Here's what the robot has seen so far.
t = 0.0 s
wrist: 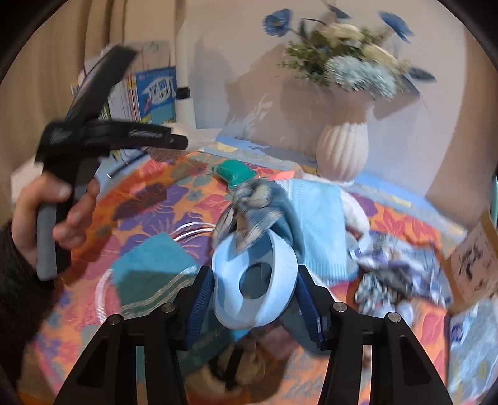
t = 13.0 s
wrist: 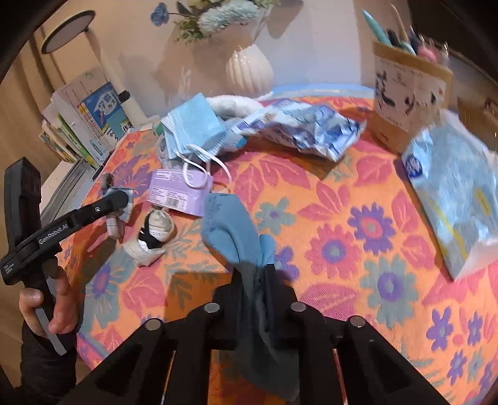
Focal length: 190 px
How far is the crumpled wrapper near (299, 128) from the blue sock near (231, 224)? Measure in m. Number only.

0.108

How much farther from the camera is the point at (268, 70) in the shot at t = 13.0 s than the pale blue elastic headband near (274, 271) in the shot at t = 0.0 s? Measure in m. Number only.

0.179

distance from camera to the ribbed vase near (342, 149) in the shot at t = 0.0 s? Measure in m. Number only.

0.258

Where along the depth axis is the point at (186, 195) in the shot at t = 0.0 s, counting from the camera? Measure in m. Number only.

0.270

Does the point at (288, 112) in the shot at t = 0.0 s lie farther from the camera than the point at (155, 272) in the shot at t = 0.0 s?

Yes.

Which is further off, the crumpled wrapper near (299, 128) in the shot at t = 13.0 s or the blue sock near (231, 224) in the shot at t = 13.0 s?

crumpled wrapper

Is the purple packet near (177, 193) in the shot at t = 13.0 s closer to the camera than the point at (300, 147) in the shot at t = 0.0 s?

Yes.

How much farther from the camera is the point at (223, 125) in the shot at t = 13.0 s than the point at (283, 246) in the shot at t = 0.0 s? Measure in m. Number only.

0.062

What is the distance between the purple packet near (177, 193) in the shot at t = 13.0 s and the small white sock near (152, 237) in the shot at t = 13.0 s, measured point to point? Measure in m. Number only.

0.048

